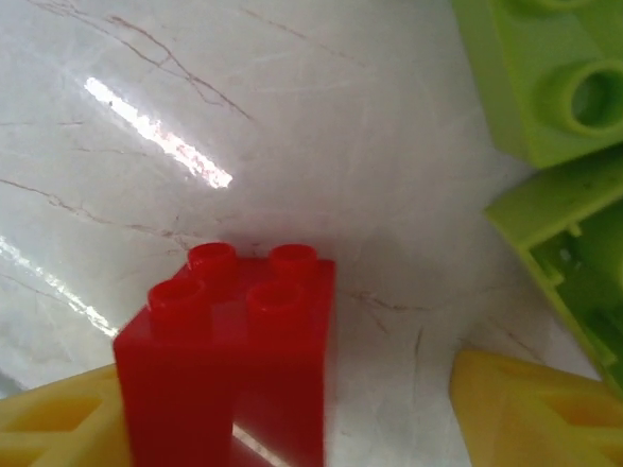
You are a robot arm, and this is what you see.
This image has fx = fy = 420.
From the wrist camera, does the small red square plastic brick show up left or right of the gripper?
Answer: Left
